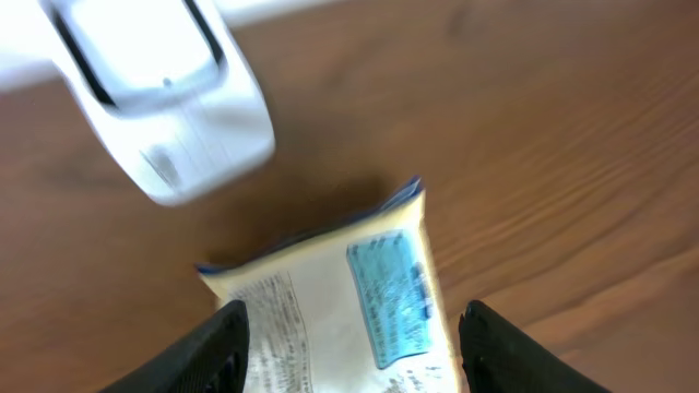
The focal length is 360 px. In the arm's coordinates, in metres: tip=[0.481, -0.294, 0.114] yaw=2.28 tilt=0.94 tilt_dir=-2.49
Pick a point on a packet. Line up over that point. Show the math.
Packet: pixel (341, 296)
Going straight down, the gripper lands at: (338, 346)
Error right in the picture: about 0.001 m
Error up in the picture: about 0.021 m
Picture right, in the arm's axes = (cos(yaw), sin(yaw)) = (cos(2.28), sin(2.28)) = (-0.651, 0.759)
Picture up, in the arm's axes = (-sin(yaw), cos(yaw)) = (-0.759, -0.651)
Move = error right * picture right + error up * picture up = 0.001 * (-0.651, 0.759) + 0.021 * (-0.759, -0.651) = (-0.017, -0.013) m
New position = tip + move = (0.481, -0.294) + (-0.017, -0.013) = (0.464, -0.307) m
Distance to move = sqrt((-0.017)^2 + (-0.013)^2) = 0.021 m
Lined up before the move (within 0.02 m)? 0.021 >= 0.02, so no
